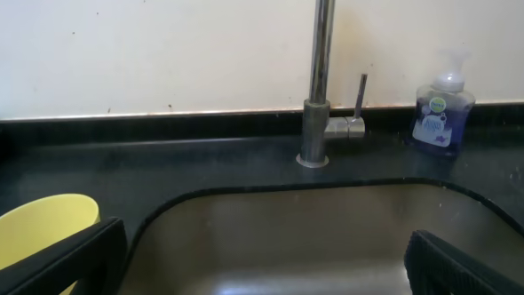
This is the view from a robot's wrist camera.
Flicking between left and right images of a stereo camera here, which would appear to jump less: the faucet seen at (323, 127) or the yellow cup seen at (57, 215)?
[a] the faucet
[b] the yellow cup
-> [a] the faucet
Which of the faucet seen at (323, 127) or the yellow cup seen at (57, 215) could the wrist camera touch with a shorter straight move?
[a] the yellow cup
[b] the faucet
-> [a] the yellow cup
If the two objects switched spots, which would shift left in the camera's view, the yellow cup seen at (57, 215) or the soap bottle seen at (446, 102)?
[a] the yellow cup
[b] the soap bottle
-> [b] the soap bottle
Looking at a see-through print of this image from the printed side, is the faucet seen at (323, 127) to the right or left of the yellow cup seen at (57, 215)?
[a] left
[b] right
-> [b] right
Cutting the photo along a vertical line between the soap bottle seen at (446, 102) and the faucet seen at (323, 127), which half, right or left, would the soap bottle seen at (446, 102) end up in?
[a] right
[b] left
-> [a] right
